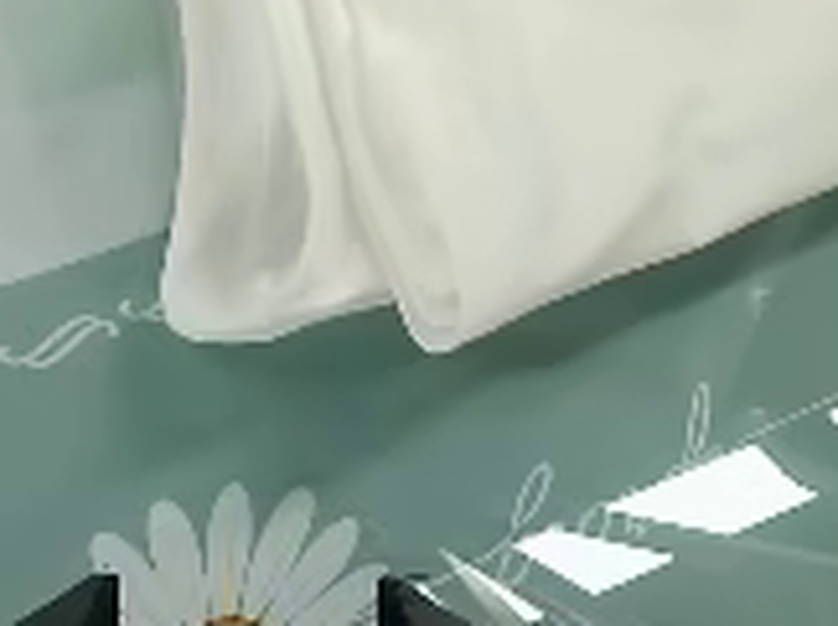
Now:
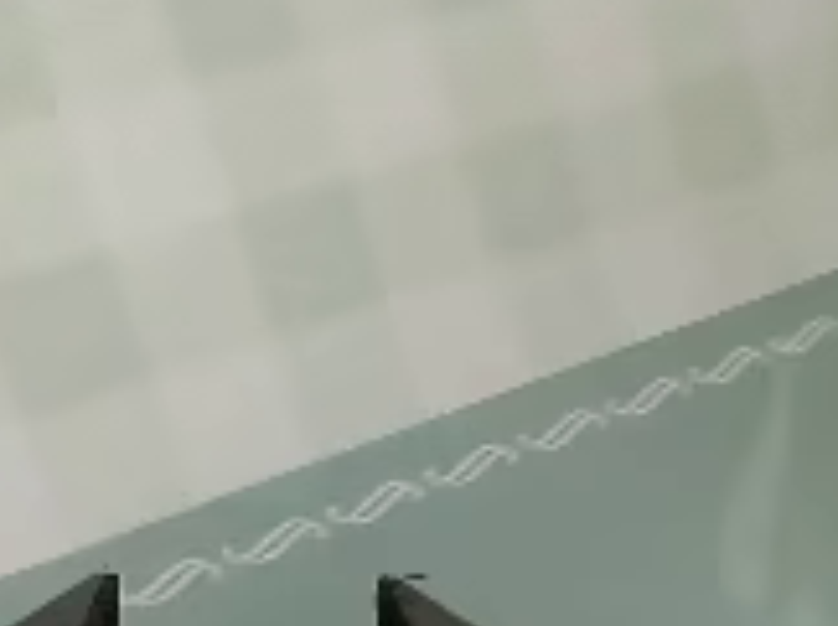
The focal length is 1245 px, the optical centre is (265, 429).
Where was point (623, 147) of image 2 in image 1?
out of view
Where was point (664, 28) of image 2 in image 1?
out of view
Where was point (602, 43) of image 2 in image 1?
out of view
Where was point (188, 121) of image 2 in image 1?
out of view
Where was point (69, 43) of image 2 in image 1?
out of view
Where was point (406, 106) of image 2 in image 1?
out of view
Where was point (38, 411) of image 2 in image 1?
[32, 110]
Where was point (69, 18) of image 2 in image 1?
out of view
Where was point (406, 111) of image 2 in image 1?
out of view
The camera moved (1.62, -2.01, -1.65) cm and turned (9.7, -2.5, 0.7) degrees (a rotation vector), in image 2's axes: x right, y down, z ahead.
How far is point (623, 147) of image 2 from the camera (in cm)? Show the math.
Same point in image 1: out of view, so can't triangulate
Estimated depth ≈ 39.1 cm
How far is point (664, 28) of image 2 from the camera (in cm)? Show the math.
Same point in image 1: out of view, so can't triangulate
Estimated depth ≈ 39.4 cm
